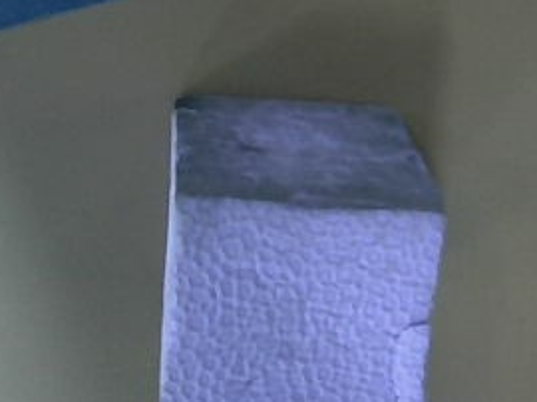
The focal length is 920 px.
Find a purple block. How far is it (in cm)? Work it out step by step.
Position in the image: (301, 289)
Opposite edges: (166, 262), (438, 276)
Span in pixels = √((438 - 166)² + (276 - 262)²) = 272 px
True span ≈ 5.7 cm
Depth = focal length × true span / span in pixels = 920 × 5.7 / 272 = 19.3 cm
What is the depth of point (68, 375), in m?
0.266
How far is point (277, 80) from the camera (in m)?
0.240
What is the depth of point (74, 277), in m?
0.254
